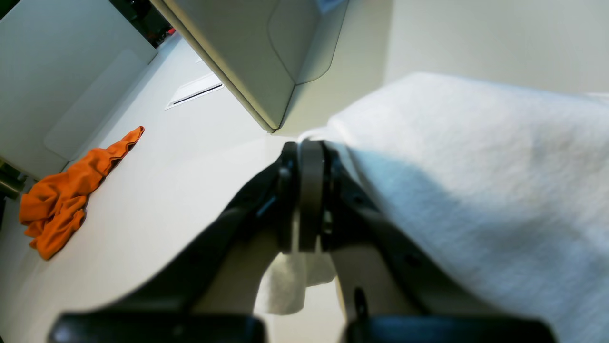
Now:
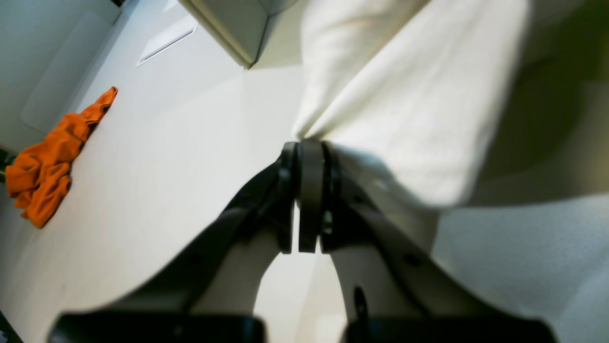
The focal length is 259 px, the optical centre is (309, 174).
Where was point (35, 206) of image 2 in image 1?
[45, 238]
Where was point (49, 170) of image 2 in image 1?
[66, 202]
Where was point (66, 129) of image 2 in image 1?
[90, 163]
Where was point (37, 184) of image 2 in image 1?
[51, 214]
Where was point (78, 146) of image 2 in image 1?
[98, 181]
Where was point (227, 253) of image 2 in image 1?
on the gripper
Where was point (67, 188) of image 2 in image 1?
[80, 223]
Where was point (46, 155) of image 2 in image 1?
[65, 186]
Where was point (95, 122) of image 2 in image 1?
[118, 158]
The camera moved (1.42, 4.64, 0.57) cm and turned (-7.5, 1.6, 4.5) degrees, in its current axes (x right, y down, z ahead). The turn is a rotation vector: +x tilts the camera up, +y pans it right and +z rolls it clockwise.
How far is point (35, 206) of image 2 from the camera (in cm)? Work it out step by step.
In image 1: (45, 238)
Lens distortion: too large to triangulate
Depth by eye ≈ 62.4 cm
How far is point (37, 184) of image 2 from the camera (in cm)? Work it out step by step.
In image 1: (51, 214)
Lens distortion: too large to triangulate
Depth by eye ≈ 67.1 cm
